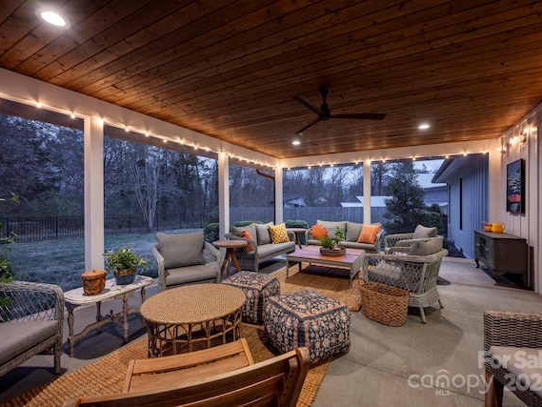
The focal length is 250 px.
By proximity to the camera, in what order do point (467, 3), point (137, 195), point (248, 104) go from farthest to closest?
point (137, 195) > point (248, 104) > point (467, 3)

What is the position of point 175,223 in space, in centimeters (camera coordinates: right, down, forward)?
(-241, 50, 640)

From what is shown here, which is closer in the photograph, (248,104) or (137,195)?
(248,104)

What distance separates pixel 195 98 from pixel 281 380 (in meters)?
3.40

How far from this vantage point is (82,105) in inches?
129

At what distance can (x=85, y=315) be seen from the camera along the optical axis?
303 cm

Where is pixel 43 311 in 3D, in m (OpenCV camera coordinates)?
(-2.66, 1.26, 2.95)

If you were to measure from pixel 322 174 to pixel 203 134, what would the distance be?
16.1 feet

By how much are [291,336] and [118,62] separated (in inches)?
120

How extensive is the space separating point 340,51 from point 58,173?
4.53 metres

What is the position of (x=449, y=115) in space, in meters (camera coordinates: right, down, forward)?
(2.82, -1.39, 3.99)

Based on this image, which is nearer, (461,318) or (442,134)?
(461,318)

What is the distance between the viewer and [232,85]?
300 cm

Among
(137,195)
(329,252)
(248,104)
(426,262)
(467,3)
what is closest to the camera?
(467,3)

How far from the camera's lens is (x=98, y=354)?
2.26 meters

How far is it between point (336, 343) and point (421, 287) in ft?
4.44

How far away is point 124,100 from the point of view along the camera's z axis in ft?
11.4

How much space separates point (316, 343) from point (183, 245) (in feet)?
7.28

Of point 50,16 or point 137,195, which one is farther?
point 137,195

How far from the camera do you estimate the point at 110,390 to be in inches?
71.1

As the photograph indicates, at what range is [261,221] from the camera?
789cm

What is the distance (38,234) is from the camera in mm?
3743

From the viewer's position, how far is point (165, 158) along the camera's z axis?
6389 mm
